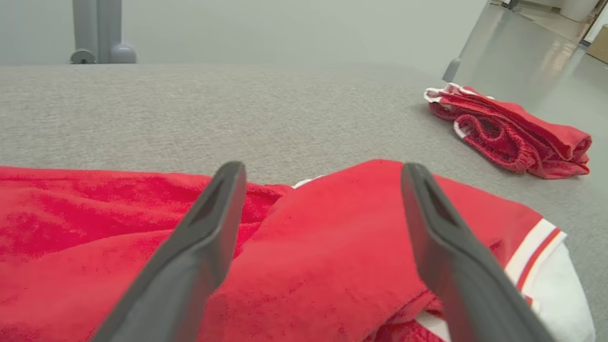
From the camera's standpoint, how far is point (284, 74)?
0.420 meters

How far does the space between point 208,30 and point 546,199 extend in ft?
2.069

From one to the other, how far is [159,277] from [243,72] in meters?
0.341

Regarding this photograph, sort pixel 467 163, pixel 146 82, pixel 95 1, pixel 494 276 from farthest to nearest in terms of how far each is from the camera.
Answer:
1. pixel 95 1
2. pixel 467 163
3. pixel 146 82
4. pixel 494 276

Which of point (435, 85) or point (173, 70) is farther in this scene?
point (435, 85)

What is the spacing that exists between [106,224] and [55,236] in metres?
0.022

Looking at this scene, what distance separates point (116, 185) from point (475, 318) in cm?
19.6

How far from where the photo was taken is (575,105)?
2.135 metres

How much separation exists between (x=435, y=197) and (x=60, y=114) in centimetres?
26.0

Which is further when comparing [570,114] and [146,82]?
[570,114]

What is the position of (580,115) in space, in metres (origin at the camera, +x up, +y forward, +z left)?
(0.301, 2.050, -1.503)

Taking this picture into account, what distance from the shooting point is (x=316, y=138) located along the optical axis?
1.098 ft

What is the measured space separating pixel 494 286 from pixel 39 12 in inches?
27.05

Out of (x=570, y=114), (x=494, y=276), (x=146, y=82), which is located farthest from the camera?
(x=570, y=114)

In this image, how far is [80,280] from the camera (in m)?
0.157

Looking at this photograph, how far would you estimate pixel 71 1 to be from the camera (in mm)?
569

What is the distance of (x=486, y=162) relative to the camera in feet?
1.293

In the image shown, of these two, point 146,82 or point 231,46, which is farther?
point 231,46

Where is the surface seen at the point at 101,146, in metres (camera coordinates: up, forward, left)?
(0.016, 0.248, 0.129)

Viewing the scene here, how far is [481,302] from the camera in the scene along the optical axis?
0.071 meters

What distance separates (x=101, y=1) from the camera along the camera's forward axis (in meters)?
0.596

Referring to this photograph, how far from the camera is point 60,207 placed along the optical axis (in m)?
0.185

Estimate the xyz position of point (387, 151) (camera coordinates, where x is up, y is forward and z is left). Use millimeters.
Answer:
(17, 350, -76)
